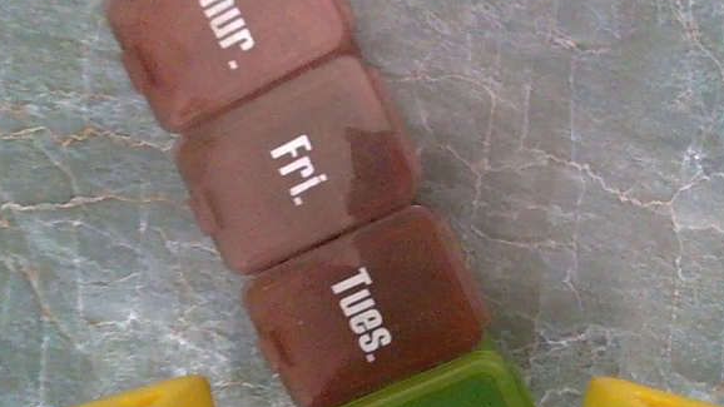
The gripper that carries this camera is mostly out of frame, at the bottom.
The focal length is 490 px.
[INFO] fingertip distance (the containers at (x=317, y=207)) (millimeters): 46
